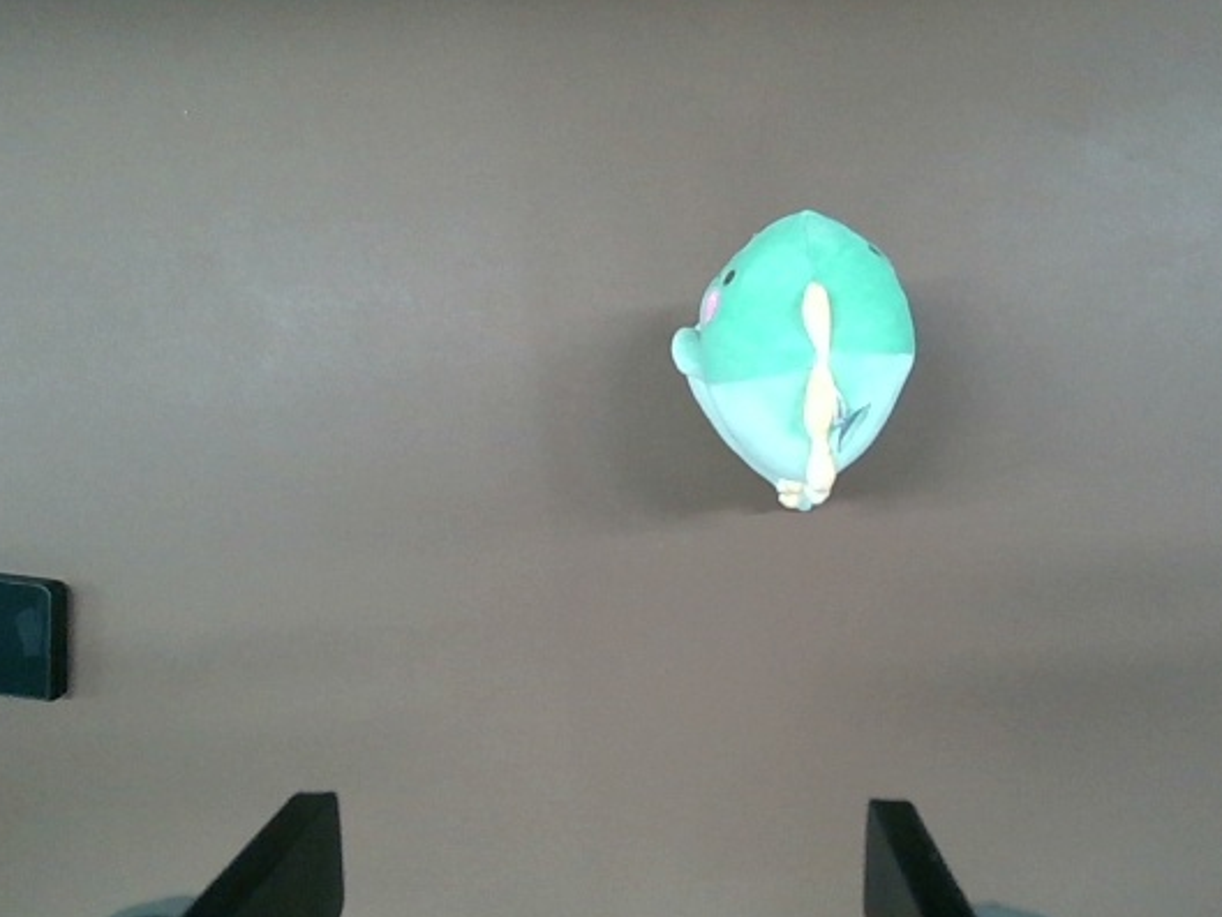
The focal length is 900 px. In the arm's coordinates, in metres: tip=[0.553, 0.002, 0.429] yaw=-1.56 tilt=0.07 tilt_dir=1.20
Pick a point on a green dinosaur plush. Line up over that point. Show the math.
Green dinosaur plush: pixel (795, 359)
Spot straight below the gripper: (691, 527)
Offset right in the image ~ 0.054 m
Offset up in the image ~ 0.098 m
Image right, in the arm's axes = (cos(yaw), sin(yaw)) = (cos(-1.56), sin(-1.56)) = (0.011, -1.000)
Image up, in the arm's axes = (-sin(yaw), cos(yaw)) = (1.000, 0.011)
Move = offset right * image right + offset up * image up = 0.054 * (0.011, -1.000) + 0.098 * (1.000, 0.011) = (0.099, -0.053) m
Goal = tip + move = (0.553, 0.002) + (0.099, -0.053) = (0.652, -0.051) m
Distance to move = sqrt(0.099**2 + (-0.053)**2) = 0.112 m
Lined up before the move (within 0.02 m)? 0.112 >= 0.02, so no
